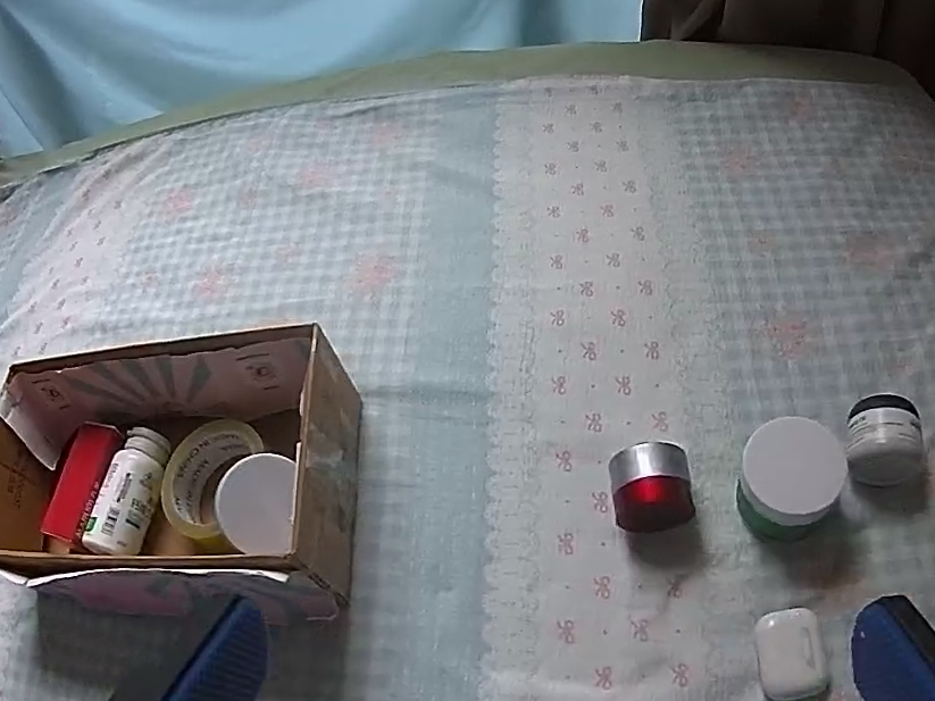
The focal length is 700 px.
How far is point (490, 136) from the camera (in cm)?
66.6
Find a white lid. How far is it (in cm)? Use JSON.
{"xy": [790, 481], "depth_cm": 41.0}
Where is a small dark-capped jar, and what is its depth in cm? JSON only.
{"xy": [886, 441], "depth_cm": 41.8}
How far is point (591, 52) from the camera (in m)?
0.73
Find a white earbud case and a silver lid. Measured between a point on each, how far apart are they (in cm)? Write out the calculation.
White earbud case: pixel (793, 657), depth ≈ 38.8 cm
Silver lid: pixel (649, 461), depth ≈ 43.4 cm
Difference across the image ≈ 14.6 cm
Depth difference = 43.4 − 38.8 = 4.6 cm
Distance = √(difference across the image² + depth difference²) = √(14.6² + 4.6²) = 15.3 cm
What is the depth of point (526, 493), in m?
0.48
